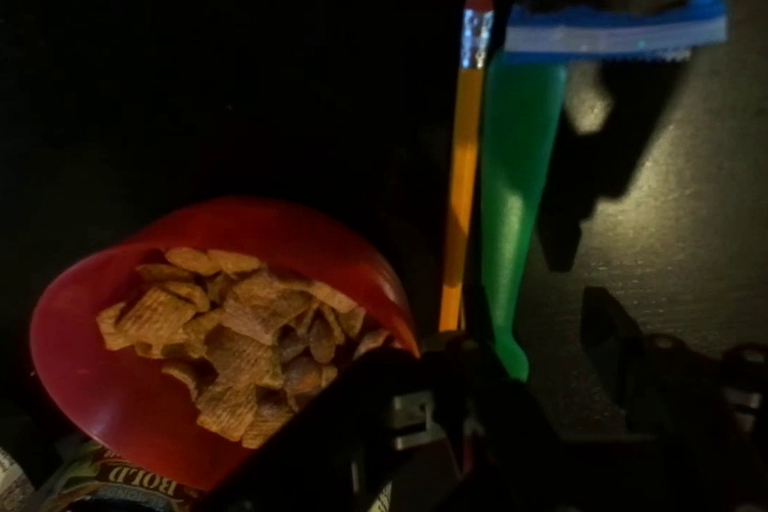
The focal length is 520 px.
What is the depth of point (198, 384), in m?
0.198
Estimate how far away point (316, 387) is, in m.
0.197
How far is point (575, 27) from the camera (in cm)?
12.1
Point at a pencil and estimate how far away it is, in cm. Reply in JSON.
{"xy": [463, 163], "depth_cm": 16.3}
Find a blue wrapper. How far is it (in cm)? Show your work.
Location: (614, 31)
Edge pixels: (505, 36), (726, 28)
Size in pixels = √((726 - 505)² + (36 - 28)²) = 221 px
Actual size ≈ 5.0 cm
Distance from the camera = focal length · actual size / size in pixels = 520 · 5.0 / 221 = 11.8 cm
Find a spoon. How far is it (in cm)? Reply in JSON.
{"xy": [515, 192], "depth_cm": 16.2}
